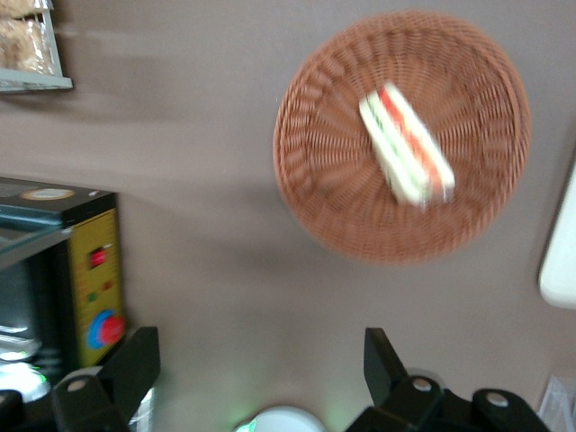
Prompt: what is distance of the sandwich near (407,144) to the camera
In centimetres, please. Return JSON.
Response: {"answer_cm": 37.1}

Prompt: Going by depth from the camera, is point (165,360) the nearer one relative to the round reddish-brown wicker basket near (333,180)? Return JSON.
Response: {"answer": false}

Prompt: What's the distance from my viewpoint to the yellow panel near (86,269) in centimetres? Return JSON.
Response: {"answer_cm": 48.2}

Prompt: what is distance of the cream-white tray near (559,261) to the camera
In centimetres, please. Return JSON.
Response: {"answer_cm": 47.8}

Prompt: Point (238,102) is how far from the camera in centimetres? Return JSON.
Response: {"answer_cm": 47.3}

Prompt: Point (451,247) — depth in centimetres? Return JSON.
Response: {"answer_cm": 43.8}

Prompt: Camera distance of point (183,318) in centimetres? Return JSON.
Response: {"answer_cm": 59.3}

